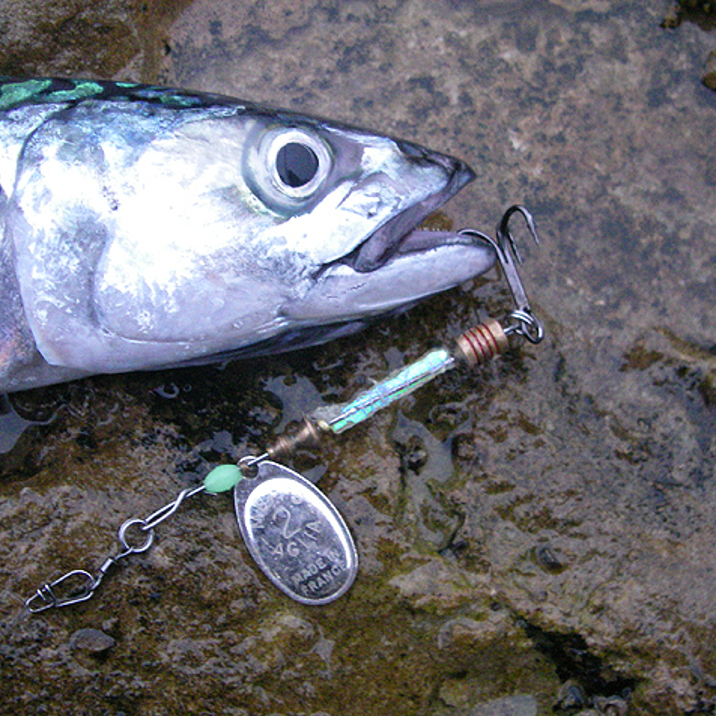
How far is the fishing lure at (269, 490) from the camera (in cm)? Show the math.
Endpoints: (38, 612), (524, 207)
Actual span ≈ 9.6 cm
Span in the image = √((524 − 38)² + (612 − 207)²) = 633 px
Focal length ≈ 1150 px
Depth = focal length × actual span ÷ span in the image = 1150 × 9.6 ÷ 633 = 17.4 cm
